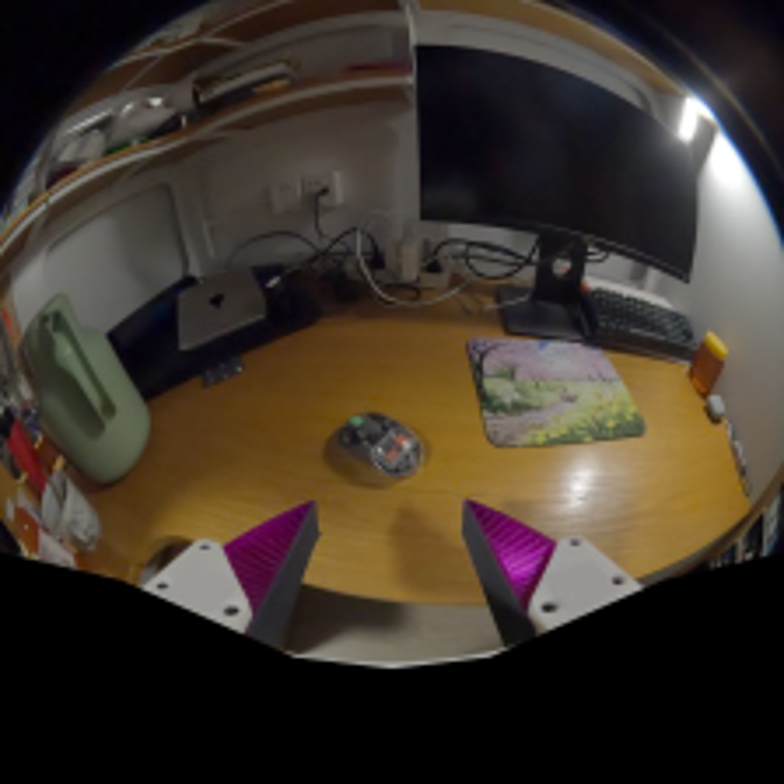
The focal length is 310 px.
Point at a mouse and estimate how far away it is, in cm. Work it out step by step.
Position in the image: (376, 439)
Opposite edges: (348, 423), (418, 463)
Size in pixels = √((418 - 348)² + (463 - 423)²) = 81 px
Real size ≈ 8.8 cm
Distance = focal length × real size / size in pixels = 310 × 8.8 / 81 = 33.7 cm
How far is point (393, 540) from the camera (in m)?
0.266
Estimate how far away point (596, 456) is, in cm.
31.5
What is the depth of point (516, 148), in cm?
30.3
